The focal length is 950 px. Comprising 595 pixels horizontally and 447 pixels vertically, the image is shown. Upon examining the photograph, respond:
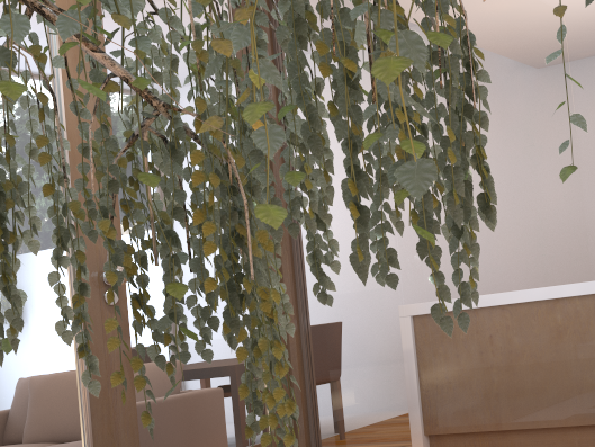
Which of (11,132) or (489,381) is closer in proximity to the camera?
(11,132)

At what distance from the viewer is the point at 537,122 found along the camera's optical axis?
3.89 metres

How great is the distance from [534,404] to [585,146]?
3.61 ft

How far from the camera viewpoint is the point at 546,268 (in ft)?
12.6

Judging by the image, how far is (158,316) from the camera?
410 centimetres

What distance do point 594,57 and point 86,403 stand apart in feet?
7.58

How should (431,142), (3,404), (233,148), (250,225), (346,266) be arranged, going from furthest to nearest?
(346,266)
(431,142)
(3,404)
(233,148)
(250,225)

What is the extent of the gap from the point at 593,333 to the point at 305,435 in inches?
60.0

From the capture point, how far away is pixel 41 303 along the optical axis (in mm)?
3719

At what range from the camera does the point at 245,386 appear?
4.61ft

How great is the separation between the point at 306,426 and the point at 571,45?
2.13m

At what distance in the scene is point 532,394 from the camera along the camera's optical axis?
3871 mm

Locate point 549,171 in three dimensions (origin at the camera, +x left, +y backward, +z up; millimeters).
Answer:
(-1015, -3844, 220)

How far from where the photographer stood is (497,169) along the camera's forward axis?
4.00 meters

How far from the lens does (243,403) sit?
172 inches

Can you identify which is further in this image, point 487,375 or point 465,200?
point 487,375

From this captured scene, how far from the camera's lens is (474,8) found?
4.09 meters

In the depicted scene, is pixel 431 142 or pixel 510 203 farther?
pixel 431 142

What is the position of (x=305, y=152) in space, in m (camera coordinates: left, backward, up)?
(-0.01, -1.53, 0.11)

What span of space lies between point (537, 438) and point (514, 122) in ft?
4.42

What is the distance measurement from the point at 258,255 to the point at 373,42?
0.35 metres

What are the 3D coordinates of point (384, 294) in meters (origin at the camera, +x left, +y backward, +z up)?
(-0.39, -4.37, -0.32)

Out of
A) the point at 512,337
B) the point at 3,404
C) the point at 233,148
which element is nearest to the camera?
the point at 233,148
